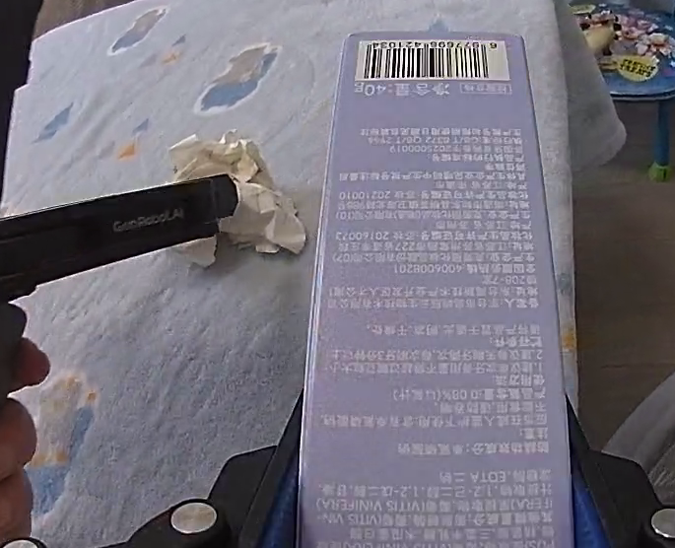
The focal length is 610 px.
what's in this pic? A gripper's view of a light purple carton with a barcode and Chinese text, with a hand holding a black item near some crumpled paper on a patterned pale blue cloth.
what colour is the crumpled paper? off-white
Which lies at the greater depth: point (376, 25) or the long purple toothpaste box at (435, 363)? point (376, 25)
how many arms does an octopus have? An octopus has eight arms.
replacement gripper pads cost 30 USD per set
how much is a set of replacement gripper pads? A set costs 30 USD.
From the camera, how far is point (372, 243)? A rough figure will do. 11 cm
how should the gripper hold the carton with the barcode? by its sides, without crushing it
